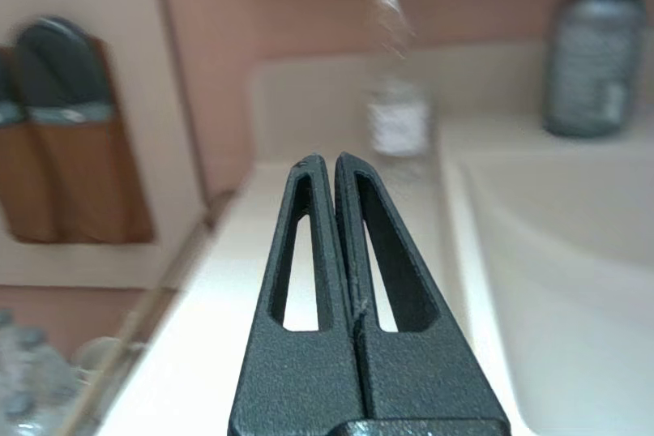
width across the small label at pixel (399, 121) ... 6 cm.
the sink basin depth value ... 49 cm.
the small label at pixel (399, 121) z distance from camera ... 56 cm.
